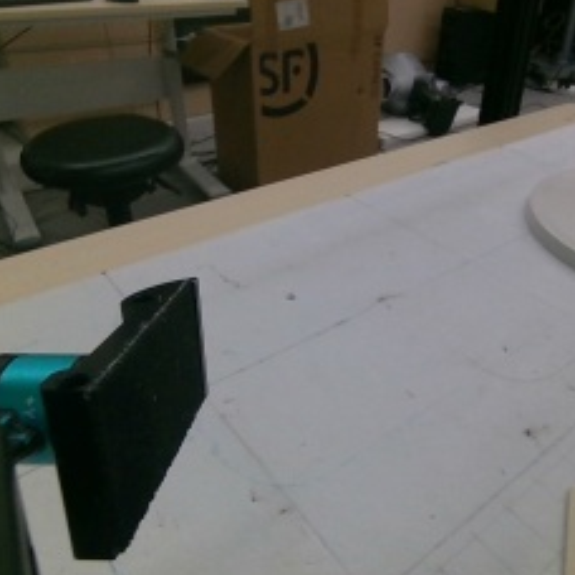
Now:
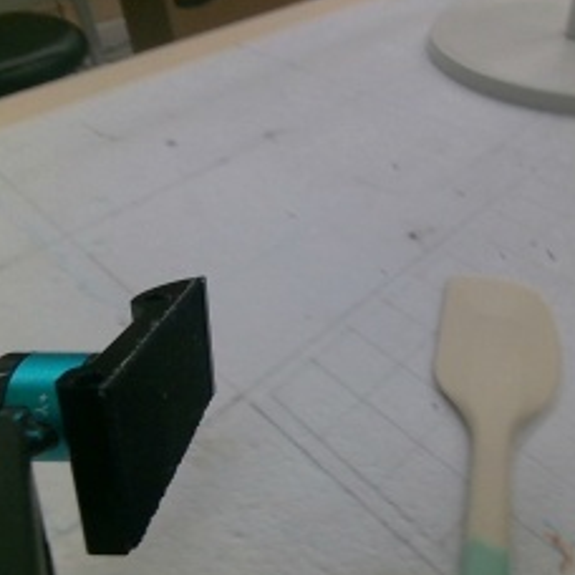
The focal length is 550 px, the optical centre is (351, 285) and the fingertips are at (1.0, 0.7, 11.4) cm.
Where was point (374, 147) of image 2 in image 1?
[483, 324]
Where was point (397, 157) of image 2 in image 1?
[506, 339]
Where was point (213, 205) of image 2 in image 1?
[333, 372]
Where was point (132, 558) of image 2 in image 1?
out of view
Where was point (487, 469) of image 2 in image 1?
out of view
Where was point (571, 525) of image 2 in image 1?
out of view
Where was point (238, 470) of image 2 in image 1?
out of view
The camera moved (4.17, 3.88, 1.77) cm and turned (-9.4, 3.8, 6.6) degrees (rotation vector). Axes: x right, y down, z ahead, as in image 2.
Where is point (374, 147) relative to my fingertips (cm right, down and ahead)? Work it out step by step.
Match in image 1: (483, 324)
Lens distortion: small
Without the rotation = (483, 324) rotated by (9.4, -3.8, -6.6) degrees = (444, 221)
Shift in y = 221 - 147 = 74 px
Pixels from centre = 221 - 285 = -64 px
Depth = (focal length * move down - pixels from centre * move ahead) / shift = (550 * 3.88 - (-64) * 1.77) / 74 = (2134 - (-113.28)) / 74 = 2247.28 / 74 = 30.4 cm
Right of the camera = (x - centre x) * depth / focal length = (374 - 351) * 30.4 / 550 = 1.3 cm
Down from the camera = (y - centre y) * depth / focal length = (147 - 285) * 30.4 / 550 = -7.6 cm
Offset = (right, down, depth) - fingertips = (1.3, -7.6, 30.4) - (1.0, 0.7, 11.4) = (0.3, -8.3, 19.0) cm
Between the fingers? no
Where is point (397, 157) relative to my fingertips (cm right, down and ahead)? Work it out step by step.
Match in image 1: (506, 339)
Lens distortion: small
Without the rotation = (506, 339) rotated by (9.4, -3.8, -6.6) degrees = (467, 233)
Shift in y = 233 - 157 = 76 px
Pixels from centre = 233 - 285 = -52 px
Depth = (focal length * move down - pixels from centre * move ahead) / shift = (550 * 3.88 - (-52) * 1.77) / 76 = (2134 - (-92.04)) / 76 = 2226.04 / 76 = 29.3 cm
Right of the camera = (x - centre x) * depth / focal length = (397 - 351) * 29.3 / 550 = 2.5 cm
Down from the camera = (y - centre y) * depth / focal length = (157 - 285) * 29.3 / 550 = -6.8 cm
Offset = (right, down, depth) - fingertips = (2.5, -6.8, 29.3) - (1.0, 0.7, 11.4) = (1.5, -7.5, 17.9) cm
Between the fingers? no
